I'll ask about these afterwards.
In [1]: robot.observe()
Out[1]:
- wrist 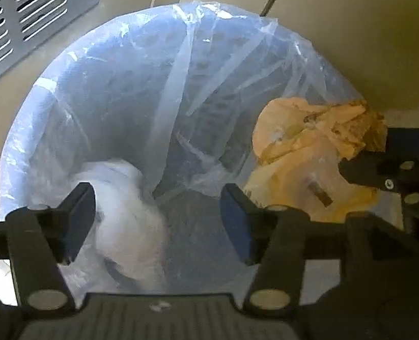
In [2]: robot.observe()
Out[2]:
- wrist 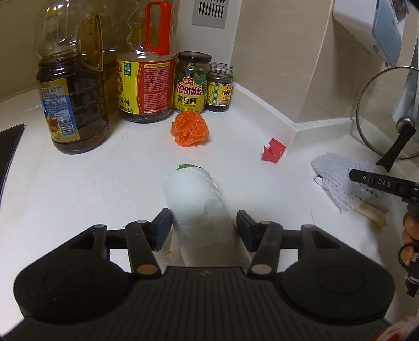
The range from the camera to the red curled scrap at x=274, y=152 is three hundred one millimetres.
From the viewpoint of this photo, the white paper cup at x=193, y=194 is one hundred sixty-two millimetres away.
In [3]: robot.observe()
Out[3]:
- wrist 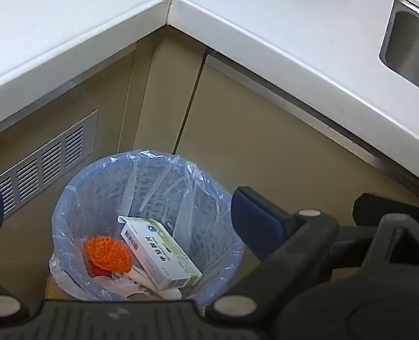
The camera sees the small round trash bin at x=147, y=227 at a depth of six hundred thirteen millimetres.
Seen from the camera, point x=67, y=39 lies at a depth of three hundred seventeen millimetres.
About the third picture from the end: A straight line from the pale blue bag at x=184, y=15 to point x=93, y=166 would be one hundred twenty-six millimetres long.
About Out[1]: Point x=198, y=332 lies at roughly fifty-nine millimetres from the camera.
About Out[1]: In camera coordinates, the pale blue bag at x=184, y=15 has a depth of two hundred thirty-five millimetres.
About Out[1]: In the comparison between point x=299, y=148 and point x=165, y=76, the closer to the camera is point x=299, y=148.
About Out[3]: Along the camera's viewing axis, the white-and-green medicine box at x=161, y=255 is five hundred seventy-three millimetres out.
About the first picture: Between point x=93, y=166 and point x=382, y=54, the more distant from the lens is point x=93, y=166.
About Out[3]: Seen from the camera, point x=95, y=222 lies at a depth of five hundred seventy-six millimetres.
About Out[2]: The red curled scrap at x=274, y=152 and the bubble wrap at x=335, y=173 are one hundred twenty-six millimetres apart.
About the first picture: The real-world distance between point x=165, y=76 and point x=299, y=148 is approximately one hundred twenty-seven millimetres.
